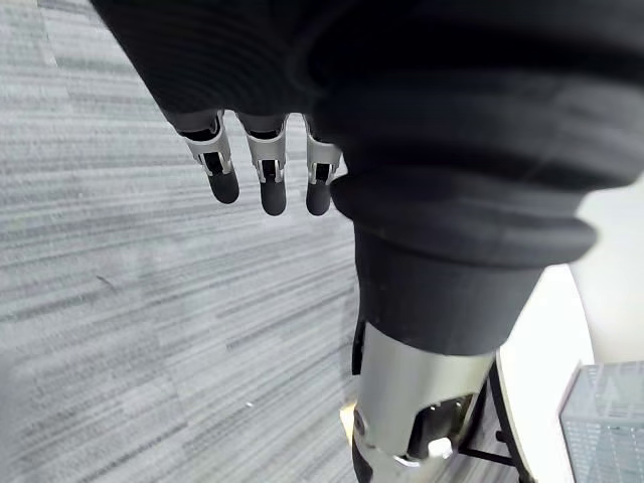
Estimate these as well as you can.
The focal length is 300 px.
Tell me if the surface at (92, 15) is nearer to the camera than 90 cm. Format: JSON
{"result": true}
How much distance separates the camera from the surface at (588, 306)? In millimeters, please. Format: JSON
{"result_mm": 1155}
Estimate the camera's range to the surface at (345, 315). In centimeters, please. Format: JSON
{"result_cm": 86.1}
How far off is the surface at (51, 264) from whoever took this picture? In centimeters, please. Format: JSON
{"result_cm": 47.5}
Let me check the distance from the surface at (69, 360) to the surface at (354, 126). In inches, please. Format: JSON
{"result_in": 24.0}
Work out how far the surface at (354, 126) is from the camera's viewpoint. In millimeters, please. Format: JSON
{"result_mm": 61}
